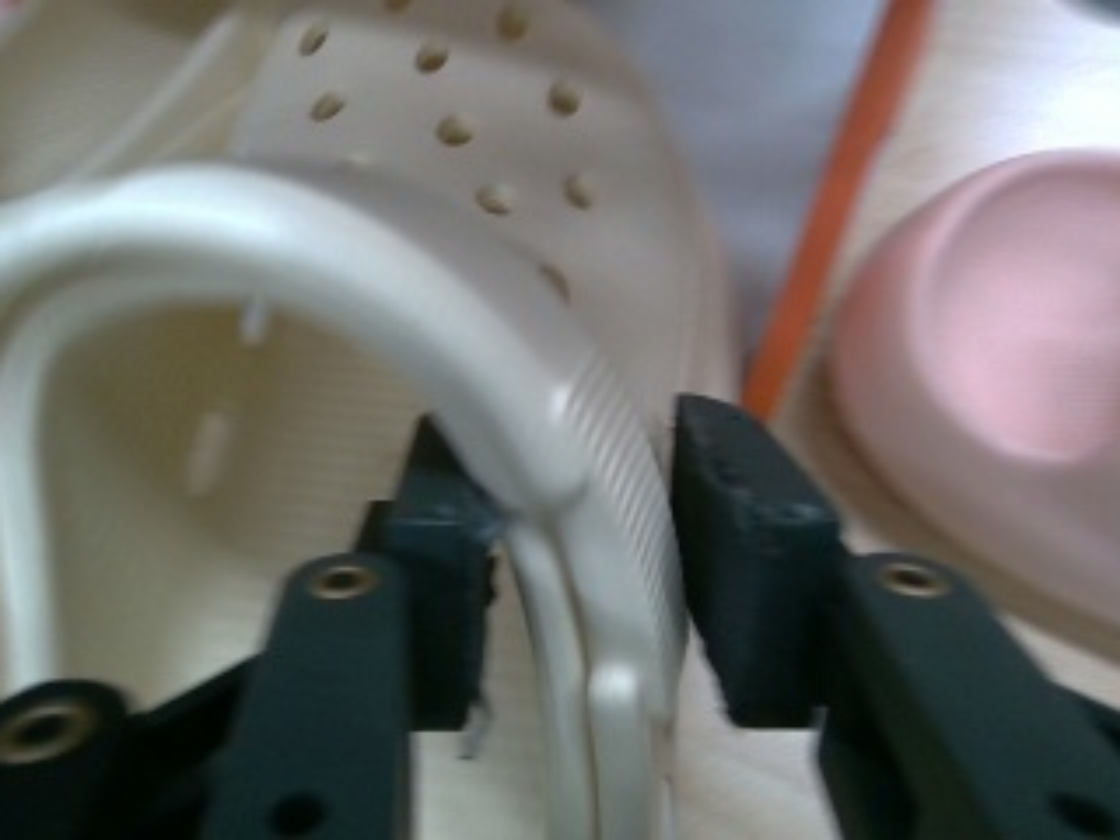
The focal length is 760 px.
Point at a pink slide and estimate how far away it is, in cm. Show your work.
Position in the image: (1048, 351)
Opposite edges: (1048, 155), (1048, 593)
Size in the image = 593 - 155 = 438 px
Real size ≈ 9.2 cm
Distance from the camera = focal length · real size / size in the image = 760 · 9.2 / 438 = 16.0 cm
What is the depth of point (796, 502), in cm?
7.4
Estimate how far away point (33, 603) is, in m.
0.11
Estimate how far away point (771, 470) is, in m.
0.08
